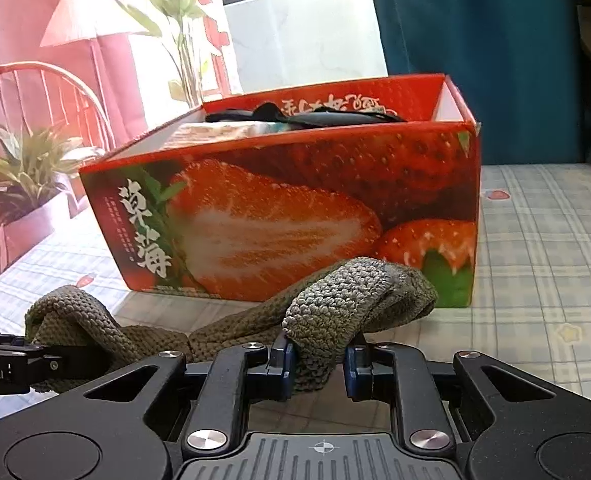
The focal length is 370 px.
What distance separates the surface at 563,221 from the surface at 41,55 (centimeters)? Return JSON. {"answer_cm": 79.9}
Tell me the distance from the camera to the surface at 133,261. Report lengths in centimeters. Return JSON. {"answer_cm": 31.9}
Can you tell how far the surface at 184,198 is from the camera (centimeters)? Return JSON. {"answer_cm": 26.2}
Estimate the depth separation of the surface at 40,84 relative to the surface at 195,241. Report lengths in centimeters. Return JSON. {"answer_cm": 22.8}
